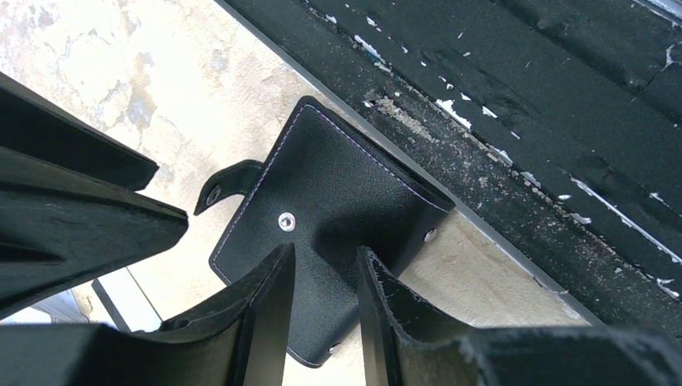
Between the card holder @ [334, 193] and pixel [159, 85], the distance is 14.5cm.
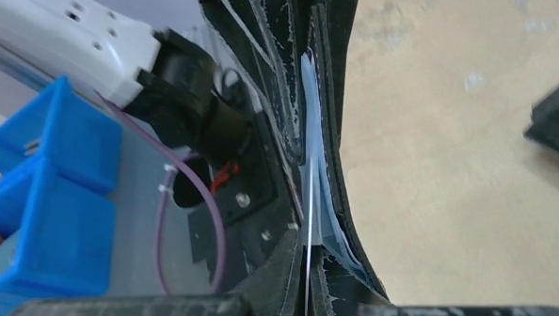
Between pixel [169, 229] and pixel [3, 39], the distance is 24.8cm.
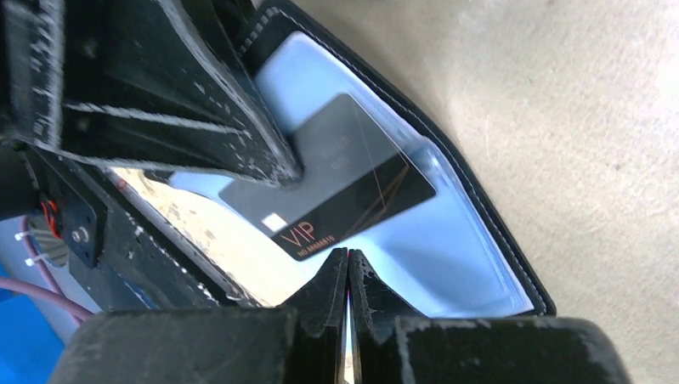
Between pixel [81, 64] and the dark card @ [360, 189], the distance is 9.6cm.
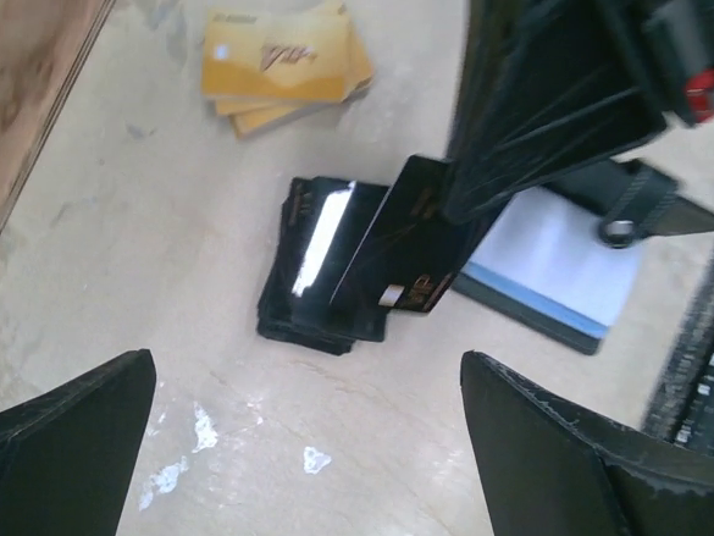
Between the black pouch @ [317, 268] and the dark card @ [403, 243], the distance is 8.4cm.
